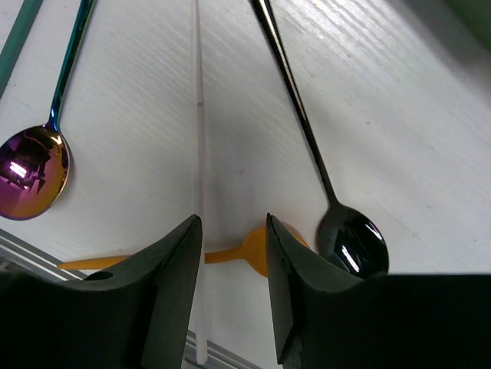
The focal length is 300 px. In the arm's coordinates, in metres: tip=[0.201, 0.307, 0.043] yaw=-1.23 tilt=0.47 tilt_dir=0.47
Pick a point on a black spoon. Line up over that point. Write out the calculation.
Black spoon: pixel (350, 241)
Spot straight below the gripper: (238, 194)
Gap right in the picture ≈ 0.065 m
Gap up in the picture ≈ -0.022 m
Picture right, in the arm's axes = (cos(yaw), sin(yaw)) = (cos(-1.23), sin(-1.23)) = (0.334, -0.942)
Picture up, in the arm's axes = (-sin(yaw), cos(yaw)) = (0.942, 0.334)
Move = gap right × picture right + gap up × picture up = 0.065 × (0.334, -0.942) + (-0.022) × (0.942, 0.334) = (0.001, -0.069) m
Goal = tip + move = (0.201, 0.307) + (0.001, -0.069) = (0.202, 0.238) m
Length of the move = √(0.001² + (-0.069)²) = 0.069 m
Lined up before the move (within 0.02 m)? 0.069 ≥ 0.02, so no
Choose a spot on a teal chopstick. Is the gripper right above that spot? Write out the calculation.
Teal chopstick: pixel (19, 38)
Spot straight below the gripper: (238, 194)
Gap right in the picture ≈ -0.108 m
Gap up in the picture ≈ 0.083 m
Picture right, in the arm's axes = (cos(yaw), sin(yaw)) = (cos(-1.23), sin(-1.23)) = (0.334, -0.942)
Picture up, in the arm's axes = (-sin(yaw), cos(yaw)) = (0.942, 0.334)
Move = gap right × picture right + gap up × picture up = -0.108 × (0.334, -0.942) + 0.083 × (0.942, 0.334) = (0.042, 0.129) m
Goal = tip + move = (0.201, 0.307) + (0.042, 0.129) = (0.243, 0.436) m
Length of the move = √(0.042² + 0.129²) = 0.136 m
Lined up (within 0.02 m)? 0.136 ≥ 0.02, so no
